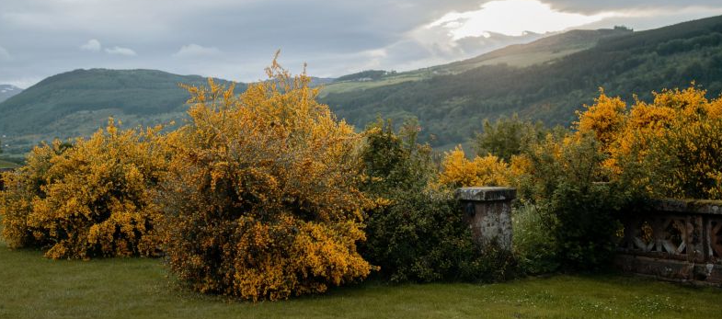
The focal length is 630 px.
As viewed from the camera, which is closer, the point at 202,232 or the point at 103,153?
the point at 202,232

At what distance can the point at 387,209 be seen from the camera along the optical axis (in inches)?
421

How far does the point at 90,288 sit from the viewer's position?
9421mm

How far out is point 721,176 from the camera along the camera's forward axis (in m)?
10.9

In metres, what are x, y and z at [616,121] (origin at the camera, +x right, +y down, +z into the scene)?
(8.87, -1.32, 22.73)

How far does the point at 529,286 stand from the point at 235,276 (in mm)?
4431

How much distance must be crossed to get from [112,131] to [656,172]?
436 inches

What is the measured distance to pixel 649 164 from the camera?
420 inches

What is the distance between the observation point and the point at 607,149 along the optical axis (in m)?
21.2

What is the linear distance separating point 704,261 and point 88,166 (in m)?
11.5

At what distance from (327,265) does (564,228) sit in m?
4.22

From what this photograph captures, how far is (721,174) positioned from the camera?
36.5 feet

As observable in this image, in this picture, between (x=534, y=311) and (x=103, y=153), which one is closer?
(x=534, y=311)

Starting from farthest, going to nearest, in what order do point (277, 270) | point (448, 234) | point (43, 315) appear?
point (448, 234) > point (277, 270) > point (43, 315)

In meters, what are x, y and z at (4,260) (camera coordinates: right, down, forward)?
(-6.89, 1.96, 11.69)

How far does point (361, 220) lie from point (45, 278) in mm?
5364

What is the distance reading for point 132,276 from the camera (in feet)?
34.5

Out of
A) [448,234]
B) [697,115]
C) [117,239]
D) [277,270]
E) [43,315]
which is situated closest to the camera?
[43,315]

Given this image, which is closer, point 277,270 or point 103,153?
point 277,270

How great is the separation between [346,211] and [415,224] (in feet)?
3.87

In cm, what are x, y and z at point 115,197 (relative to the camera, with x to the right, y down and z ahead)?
(-532, 82, 1326)

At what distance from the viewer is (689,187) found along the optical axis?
39.6 feet

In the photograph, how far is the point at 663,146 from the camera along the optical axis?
12605 millimetres
